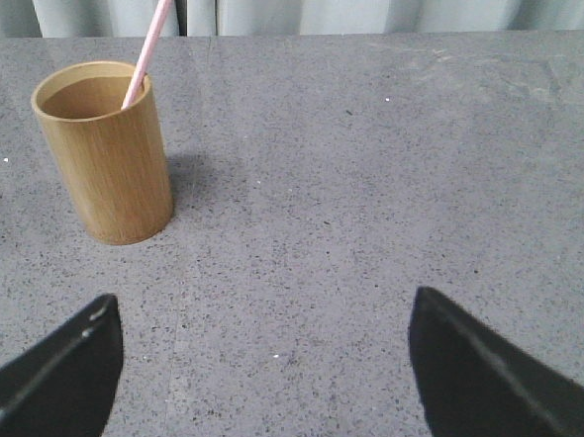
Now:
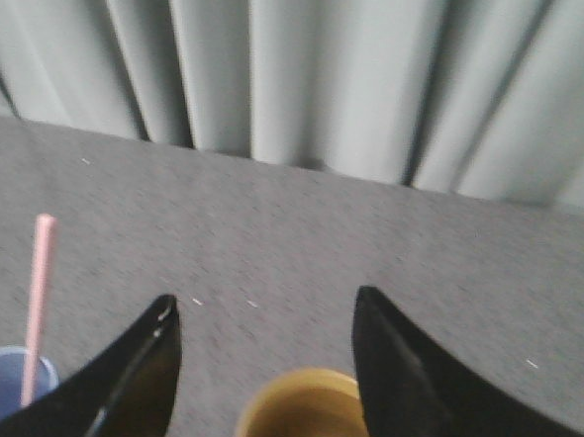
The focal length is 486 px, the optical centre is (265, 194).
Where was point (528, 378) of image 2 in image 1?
[269, 119]
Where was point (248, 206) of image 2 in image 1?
[43, 65]
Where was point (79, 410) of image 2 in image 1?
on the gripper
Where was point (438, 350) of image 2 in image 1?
on the gripper
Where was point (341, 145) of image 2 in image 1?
[120, 11]
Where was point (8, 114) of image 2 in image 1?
out of view
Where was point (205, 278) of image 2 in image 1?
[7, 113]
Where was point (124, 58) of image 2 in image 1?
out of view
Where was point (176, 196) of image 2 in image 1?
out of view
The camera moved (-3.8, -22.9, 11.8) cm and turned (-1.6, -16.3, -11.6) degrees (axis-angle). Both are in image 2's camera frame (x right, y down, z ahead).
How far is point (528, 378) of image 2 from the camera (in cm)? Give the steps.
In image 1: (269, 119)
Lens distortion: small
Without the rotation = (269, 119) rotated by (1.6, 16.3, 11.6) degrees = (429, 118)
Disparity in y = 118 - 378 = -260 px
Pixels from centre = 118 - 194 = -76 px
Depth = (focal length · move down - pixels from centre · move ahead) / disparity = (486 · (-22.9) - (-76) · 11.8) / (-260) = (-11129.4 - (-896.8)) / (-260) = -10232.6 / (-260) = 39.4 cm
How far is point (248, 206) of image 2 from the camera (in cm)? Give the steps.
In image 1: (43, 65)
Lens distortion: small
Without the rotation = (43, 65) rotated by (1.6, 16.3, 11.6) degrees = (221, 35)
Disparity in y = 35 - 206 = -171 px
Pixels from centre = 35 - 194 = -159 px
Depth = (focal length · move down - pixels from centre · move ahead) / disparity = (486 · (-22.9) - (-159) · 11.8) / (-171) = (-11129.4 - (-1876.2)) / (-171) = -9253.2 / (-171) = 54.1 cm
